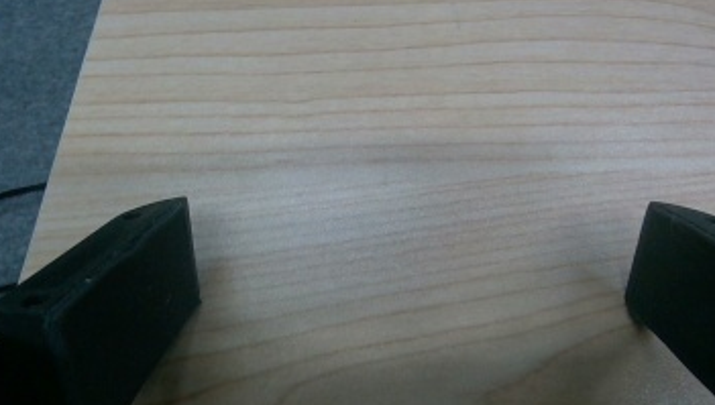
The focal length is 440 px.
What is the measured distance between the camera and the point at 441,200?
106 millimetres

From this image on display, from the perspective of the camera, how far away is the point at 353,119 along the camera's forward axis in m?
0.116

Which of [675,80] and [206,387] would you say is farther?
[675,80]

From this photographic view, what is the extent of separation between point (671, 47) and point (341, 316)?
120mm

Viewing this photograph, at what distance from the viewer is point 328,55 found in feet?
0.410

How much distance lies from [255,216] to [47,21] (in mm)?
1055

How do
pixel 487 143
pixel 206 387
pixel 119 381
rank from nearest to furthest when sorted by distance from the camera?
1. pixel 119 381
2. pixel 206 387
3. pixel 487 143

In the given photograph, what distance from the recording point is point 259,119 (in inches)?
4.60

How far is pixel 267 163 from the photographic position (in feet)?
0.365

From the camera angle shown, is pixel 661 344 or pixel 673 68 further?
pixel 673 68

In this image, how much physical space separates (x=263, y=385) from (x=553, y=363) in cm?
5.9

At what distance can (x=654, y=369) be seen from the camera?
8.8 centimetres

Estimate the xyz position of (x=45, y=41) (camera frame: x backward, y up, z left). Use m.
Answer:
(-0.874, 0.314, 0.607)

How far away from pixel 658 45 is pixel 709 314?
9.1cm

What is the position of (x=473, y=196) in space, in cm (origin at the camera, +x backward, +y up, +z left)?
(-10.6, 0.1, -2.8)

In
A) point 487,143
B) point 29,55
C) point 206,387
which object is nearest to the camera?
point 206,387

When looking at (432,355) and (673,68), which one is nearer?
(432,355)

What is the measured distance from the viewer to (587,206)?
0.104m

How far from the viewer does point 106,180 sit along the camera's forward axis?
11.1cm

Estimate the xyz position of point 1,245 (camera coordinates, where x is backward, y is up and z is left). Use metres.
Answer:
(-0.712, -0.068, 0.563)

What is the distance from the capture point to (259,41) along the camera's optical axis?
0.128 m

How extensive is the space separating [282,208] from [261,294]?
21mm

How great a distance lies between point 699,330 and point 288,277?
3.02 inches
